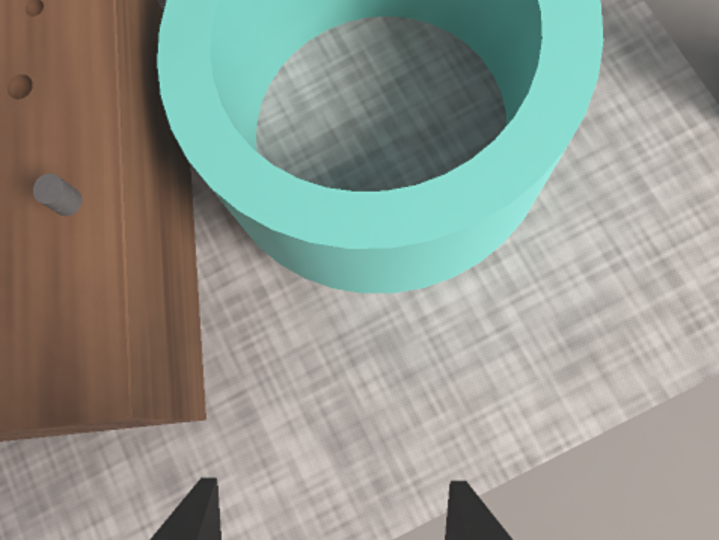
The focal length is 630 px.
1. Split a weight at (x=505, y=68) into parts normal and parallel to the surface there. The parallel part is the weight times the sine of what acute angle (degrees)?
90
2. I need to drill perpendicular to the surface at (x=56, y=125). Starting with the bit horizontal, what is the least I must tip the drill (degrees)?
90
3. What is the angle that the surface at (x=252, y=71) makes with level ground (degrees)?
90
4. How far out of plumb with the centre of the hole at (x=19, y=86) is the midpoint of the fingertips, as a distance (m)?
0.12
